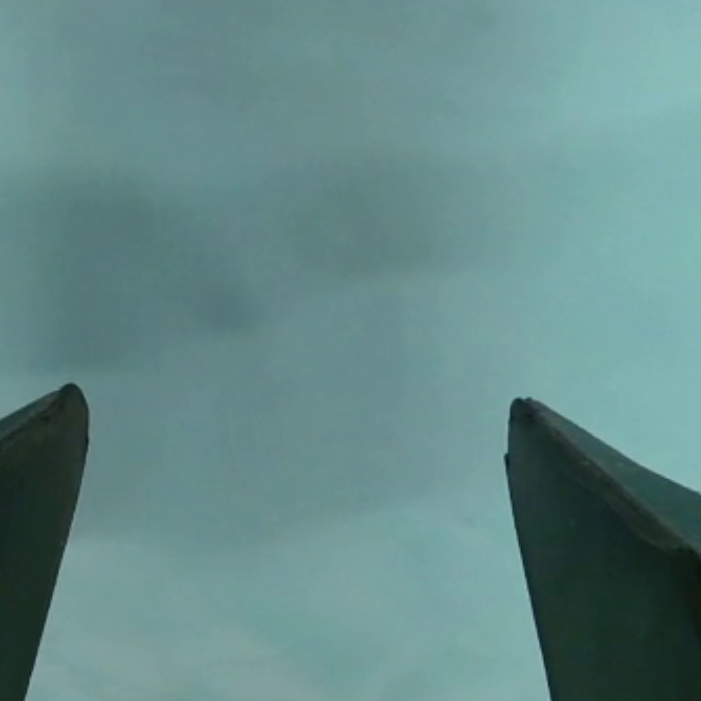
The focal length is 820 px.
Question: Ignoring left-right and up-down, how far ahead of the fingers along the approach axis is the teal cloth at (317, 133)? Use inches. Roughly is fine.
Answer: 3 in

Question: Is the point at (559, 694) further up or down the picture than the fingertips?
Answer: down

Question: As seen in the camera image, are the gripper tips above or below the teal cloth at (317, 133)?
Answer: below

